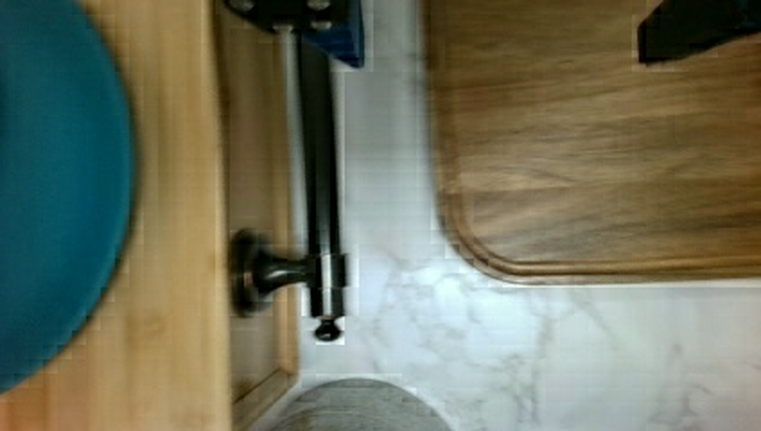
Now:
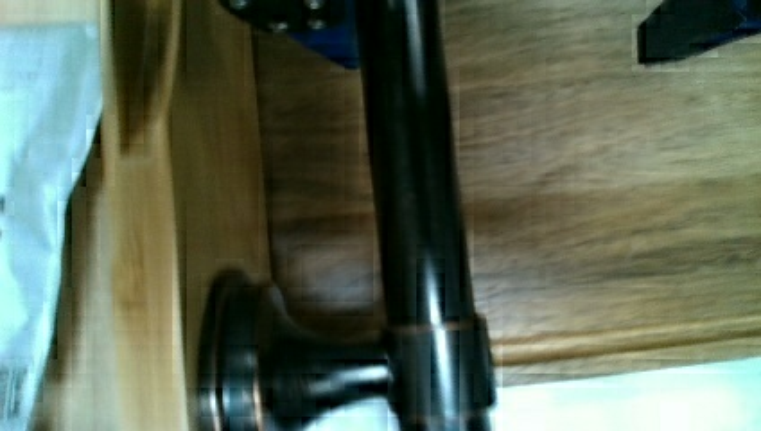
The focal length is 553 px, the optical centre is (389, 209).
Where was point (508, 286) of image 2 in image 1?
[646, 230]
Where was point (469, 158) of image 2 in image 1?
[626, 158]
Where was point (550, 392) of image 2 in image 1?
[665, 290]
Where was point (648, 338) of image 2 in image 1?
[726, 262]
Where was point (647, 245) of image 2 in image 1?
[729, 210]
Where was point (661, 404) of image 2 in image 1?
[731, 301]
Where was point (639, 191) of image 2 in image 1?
[727, 180]
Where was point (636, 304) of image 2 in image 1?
[720, 243]
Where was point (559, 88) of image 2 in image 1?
[682, 119]
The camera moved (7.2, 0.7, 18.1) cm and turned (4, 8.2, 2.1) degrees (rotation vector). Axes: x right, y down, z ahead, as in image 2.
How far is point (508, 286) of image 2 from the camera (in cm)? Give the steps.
In image 1: (646, 230)
Lens distortion: small
Corrected for the turn = (646, 230) rotated by (-4, -8.2, -2.1) degrees = (557, 259)
Shift in x = 557 - 508 = 49 px
Pixels from centre = 557 - 389 = 168 px
Depth = (focal length * move right - pixels from centre * move ahead) / shift = (553 * 7.2 - 168 * 18.1) / 49 = (3981.6 - 3040.8) / 49 = 940.8 / 49 = 19.2 cm
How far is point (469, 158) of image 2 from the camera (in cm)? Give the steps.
In image 1: (626, 158)
Lens distortion: small
Corrected for the turn = (626, 158) rotated by (-4, -8.2, -2.1) degrees = (535, 192)
Shift in x = 535 - 469 = 66 px
Pixels from centre = 535 - 389 = 146 px
Depth = (focal length * move right - pixels from centre * move ahead) / shift = (553 * 7.2 - 146 * 18.1) / 66 = (3981.6 - 2642.6) / 66 = 1339 / 66 = 20.3 cm
